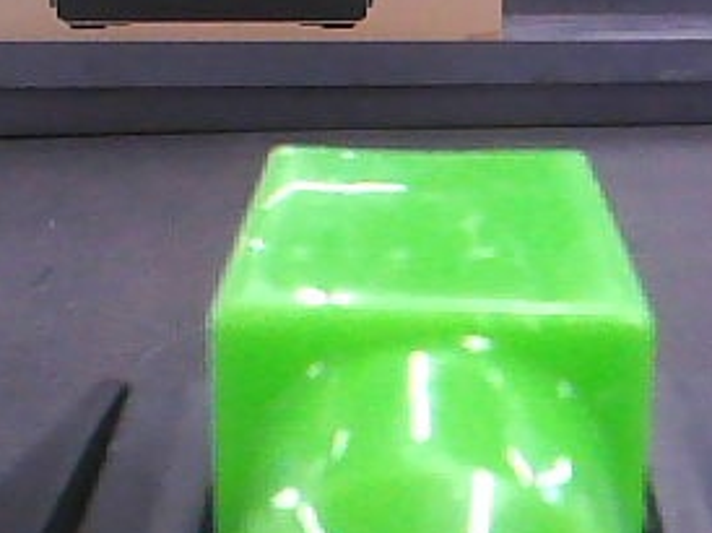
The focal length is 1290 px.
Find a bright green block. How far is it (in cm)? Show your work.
Pixel: (435, 336)
Opposite edges: (215, 462), (641, 465)
Size in pixels = √((641 - 215)² + (465 - 462)²) = 426 px
Physical size ≈ 2.9 cm
Distance from the camera = focal length × physical size / size in pixels = 1290 × 2.9 / 426 = 8.8 cm
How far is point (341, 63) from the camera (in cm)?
95.8
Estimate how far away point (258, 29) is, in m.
0.969
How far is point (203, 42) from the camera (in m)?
0.935
